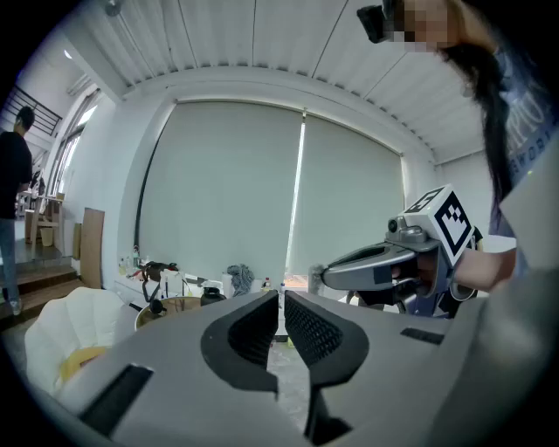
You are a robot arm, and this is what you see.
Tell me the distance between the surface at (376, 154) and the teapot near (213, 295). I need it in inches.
I get 93.5 inches.

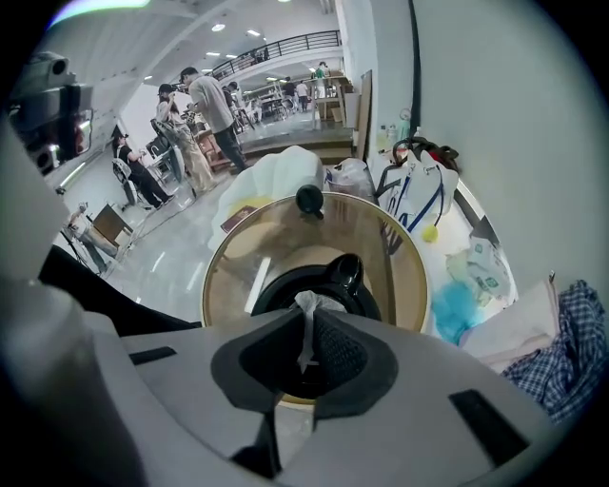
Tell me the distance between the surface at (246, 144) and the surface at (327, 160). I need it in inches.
I get 64.9 inches.

